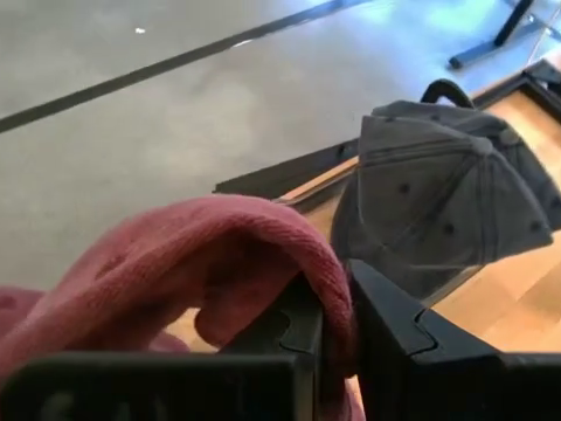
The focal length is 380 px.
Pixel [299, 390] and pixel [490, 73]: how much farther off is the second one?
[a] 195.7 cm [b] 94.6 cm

a

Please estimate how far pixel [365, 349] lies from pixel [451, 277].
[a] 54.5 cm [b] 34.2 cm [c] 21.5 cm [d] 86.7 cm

b

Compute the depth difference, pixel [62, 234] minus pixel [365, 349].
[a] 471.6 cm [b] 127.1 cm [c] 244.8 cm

b

